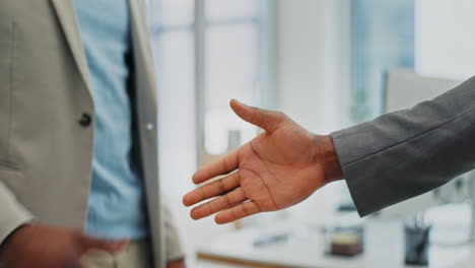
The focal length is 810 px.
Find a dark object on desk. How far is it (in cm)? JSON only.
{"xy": [417, 245], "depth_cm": 210.4}
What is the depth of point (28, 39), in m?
1.371
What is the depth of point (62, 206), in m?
1.412
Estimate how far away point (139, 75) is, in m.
1.631
